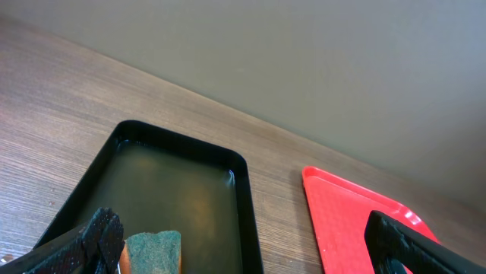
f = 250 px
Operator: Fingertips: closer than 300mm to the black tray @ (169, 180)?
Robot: Yes
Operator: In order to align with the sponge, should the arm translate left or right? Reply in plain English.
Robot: Left, I think.
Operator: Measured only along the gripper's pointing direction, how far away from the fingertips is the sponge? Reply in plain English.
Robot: 76mm from the fingertips.
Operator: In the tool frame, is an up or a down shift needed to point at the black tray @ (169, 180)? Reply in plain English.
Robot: You'd move down.
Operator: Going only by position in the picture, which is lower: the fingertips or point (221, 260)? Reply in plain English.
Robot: Point (221, 260) is lower in the picture.
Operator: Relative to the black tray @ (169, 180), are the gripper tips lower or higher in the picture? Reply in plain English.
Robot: The gripper tips are lower in the picture.
